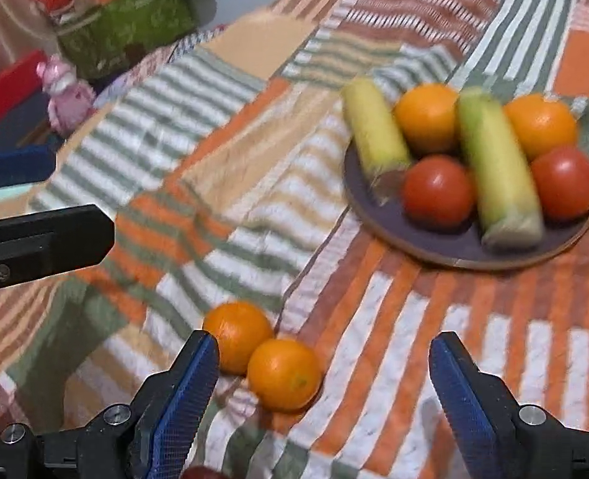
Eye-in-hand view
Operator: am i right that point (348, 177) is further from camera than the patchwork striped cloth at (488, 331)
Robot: Yes.
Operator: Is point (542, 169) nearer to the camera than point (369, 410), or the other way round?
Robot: Point (369, 410) is nearer.
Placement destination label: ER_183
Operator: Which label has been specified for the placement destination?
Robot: The specified placement destination label is ER_183.
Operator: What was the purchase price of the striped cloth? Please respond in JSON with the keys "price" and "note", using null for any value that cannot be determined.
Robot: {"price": null, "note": "The price cannot be determined from the photo."}
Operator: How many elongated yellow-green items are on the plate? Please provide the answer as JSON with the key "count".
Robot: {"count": 2}
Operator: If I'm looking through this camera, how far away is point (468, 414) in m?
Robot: The depth is 0.078 m.
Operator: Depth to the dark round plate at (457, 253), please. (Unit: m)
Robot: About 0.208 m from the camera.
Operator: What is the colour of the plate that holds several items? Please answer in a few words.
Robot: Dark purplish-brown.
